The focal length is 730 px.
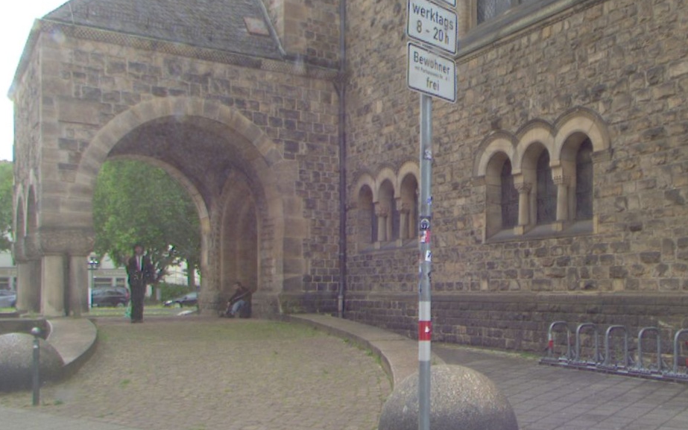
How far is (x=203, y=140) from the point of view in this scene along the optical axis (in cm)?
2095

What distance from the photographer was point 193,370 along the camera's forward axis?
37.5 ft

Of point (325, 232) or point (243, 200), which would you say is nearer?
point (325, 232)

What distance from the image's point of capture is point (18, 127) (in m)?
22.2

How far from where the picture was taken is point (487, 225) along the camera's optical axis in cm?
1412

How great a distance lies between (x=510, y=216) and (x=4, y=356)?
29.5 feet

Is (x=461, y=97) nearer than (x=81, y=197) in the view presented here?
Yes

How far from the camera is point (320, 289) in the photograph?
19113mm

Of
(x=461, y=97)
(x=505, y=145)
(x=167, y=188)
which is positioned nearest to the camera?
(x=461, y=97)

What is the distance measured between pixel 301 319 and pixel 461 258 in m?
4.69

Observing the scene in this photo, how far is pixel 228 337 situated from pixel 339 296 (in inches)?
177

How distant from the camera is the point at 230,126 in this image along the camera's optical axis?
18.5 meters

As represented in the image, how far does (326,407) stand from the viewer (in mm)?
8523

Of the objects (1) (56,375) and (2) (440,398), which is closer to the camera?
(2) (440,398)

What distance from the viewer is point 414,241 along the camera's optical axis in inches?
672

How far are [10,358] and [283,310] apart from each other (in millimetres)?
8709

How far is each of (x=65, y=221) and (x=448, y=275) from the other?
8.29 meters

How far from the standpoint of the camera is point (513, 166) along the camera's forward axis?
535 inches

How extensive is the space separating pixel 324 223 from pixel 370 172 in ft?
6.27

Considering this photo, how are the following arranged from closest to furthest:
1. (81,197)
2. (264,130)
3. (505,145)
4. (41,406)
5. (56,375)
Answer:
(41,406) → (56,375) → (505,145) → (81,197) → (264,130)

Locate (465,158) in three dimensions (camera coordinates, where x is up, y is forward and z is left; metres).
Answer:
(1.11, 14.97, -2.50)

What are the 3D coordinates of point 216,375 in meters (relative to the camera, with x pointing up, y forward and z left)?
(-2.26, 10.82, 1.84)

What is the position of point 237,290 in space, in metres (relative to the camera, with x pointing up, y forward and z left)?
(-2.05, 21.03, 2.96)
